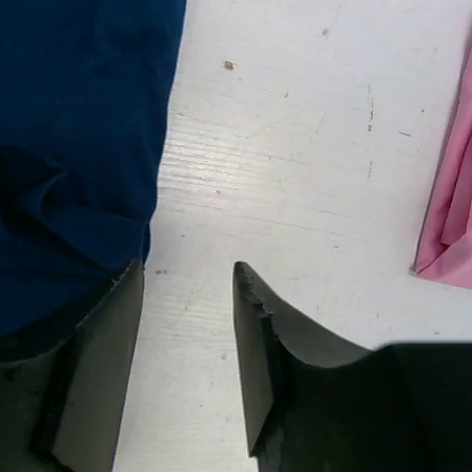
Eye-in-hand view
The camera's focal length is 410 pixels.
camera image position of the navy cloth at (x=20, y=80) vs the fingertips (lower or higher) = higher
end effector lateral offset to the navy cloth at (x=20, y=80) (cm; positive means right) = -9.7
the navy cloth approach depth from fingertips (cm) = 12.5
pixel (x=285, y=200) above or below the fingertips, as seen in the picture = above
